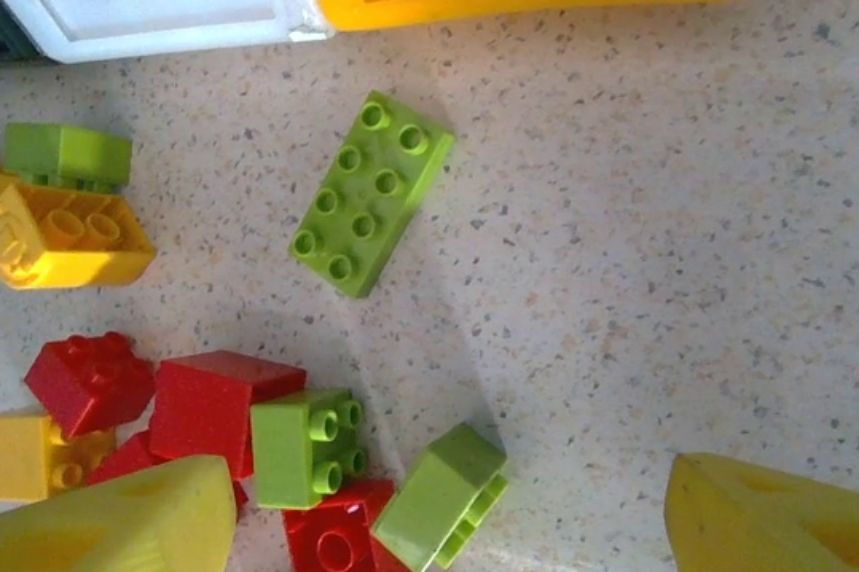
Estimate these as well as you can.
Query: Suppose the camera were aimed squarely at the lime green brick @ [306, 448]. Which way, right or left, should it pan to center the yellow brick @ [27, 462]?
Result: Left
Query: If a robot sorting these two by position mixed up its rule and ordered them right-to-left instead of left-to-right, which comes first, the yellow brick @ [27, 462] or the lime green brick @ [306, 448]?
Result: The lime green brick
